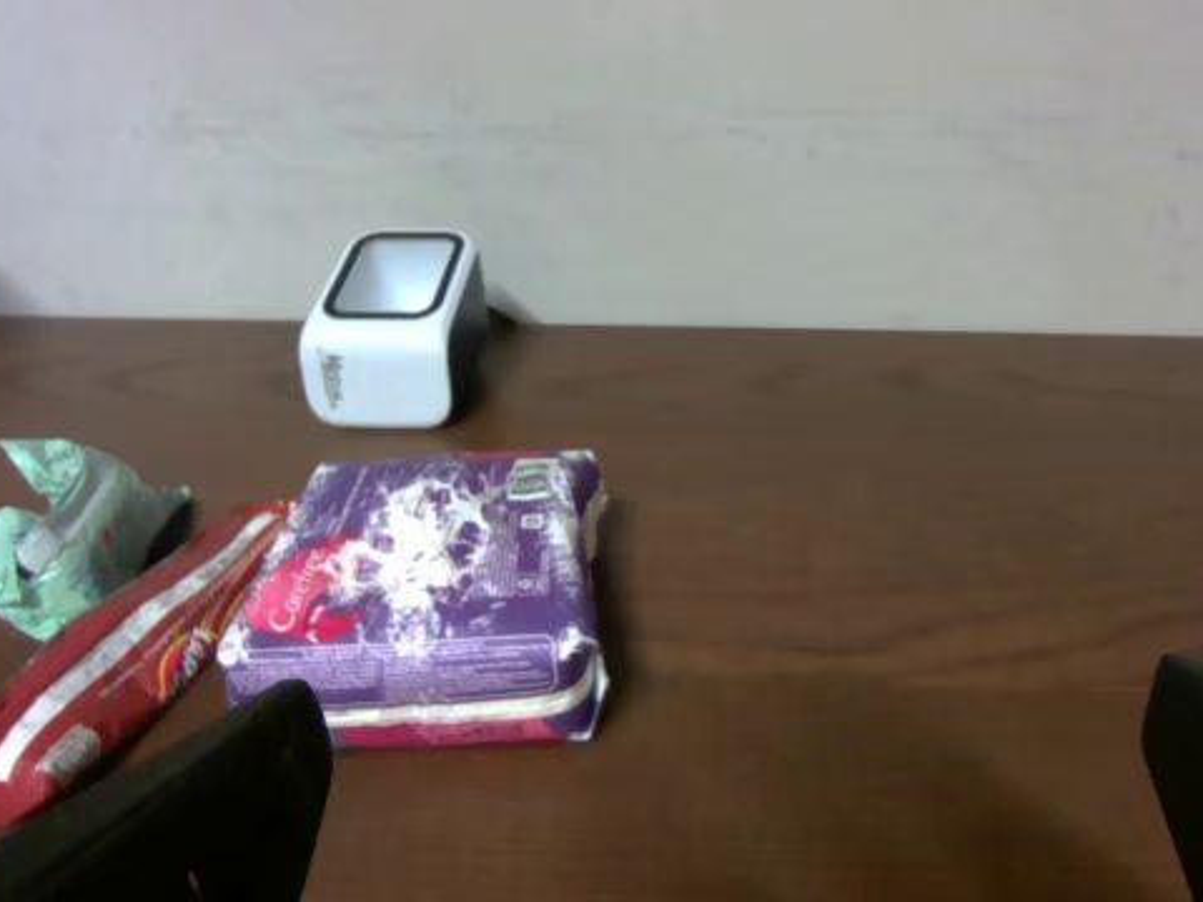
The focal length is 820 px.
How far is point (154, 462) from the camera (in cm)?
45.0
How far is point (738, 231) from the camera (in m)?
0.567
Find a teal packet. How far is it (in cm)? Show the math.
Location: (66, 554)
Endpoints: (25, 633), (101, 455)
Apparent size = √((101 − 25)² + (633 − 455)²) = 194 px
Real size ≈ 8.1 cm
Depth = focal length × real size ÷ apparent size = 820 × 8.1 ÷ 194 = 34.2 cm
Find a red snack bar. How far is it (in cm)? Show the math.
Location: (106, 675)
Endpoints: (73, 622), (153, 718)
Apparent size = √((153 − 73)² + (718 − 622)²) = 125 px
Real size ≈ 4.8 cm
Depth = focal length × real size ÷ apparent size = 820 × 4.8 ÷ 125 = 31.5 cm
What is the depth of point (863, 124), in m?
0.526
